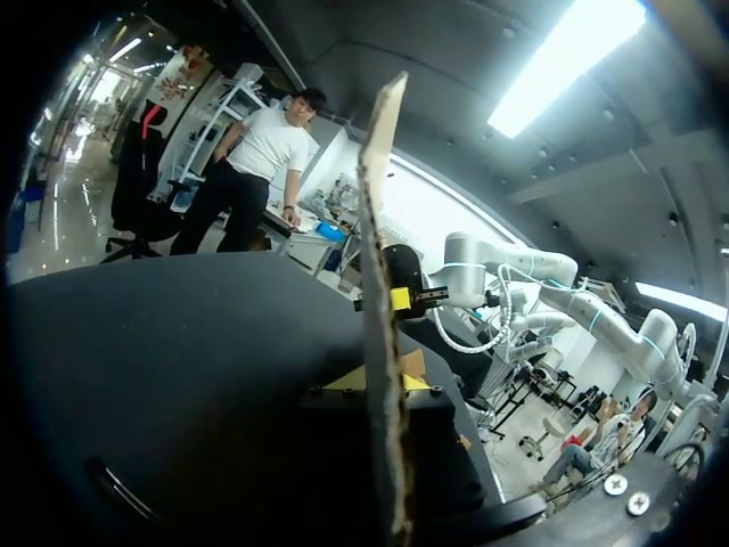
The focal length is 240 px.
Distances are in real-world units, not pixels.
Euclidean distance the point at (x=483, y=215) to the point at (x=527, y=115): 10.7 feet
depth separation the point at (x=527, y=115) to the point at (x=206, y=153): 1.9 feet
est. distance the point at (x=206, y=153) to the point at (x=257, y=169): 4.9 feet
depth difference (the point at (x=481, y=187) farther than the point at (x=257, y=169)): 9.6 feet
